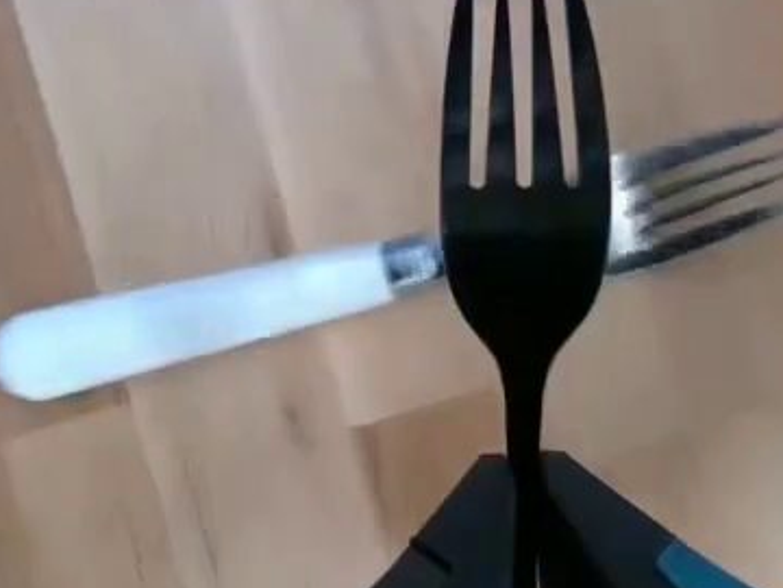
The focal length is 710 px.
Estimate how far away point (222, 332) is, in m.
0.147
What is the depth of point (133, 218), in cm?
15.4
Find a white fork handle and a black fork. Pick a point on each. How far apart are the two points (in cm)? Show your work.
White fork handle: pixel (68, 349), depth ≈ 14.6 cm
Black fork: pixel (523, 231), depth ≈ 10.0 cm
Gap across the image ≈ 9.2 cm
Depth gap = 14.6 - 10.0 = 4.6 cm
Straight-line distance = sqrt(gap across the image^2 + depth gap^2) = sqrt(9.2^2 + 4.6^2) = 10.3 cm
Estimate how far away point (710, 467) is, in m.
0.156
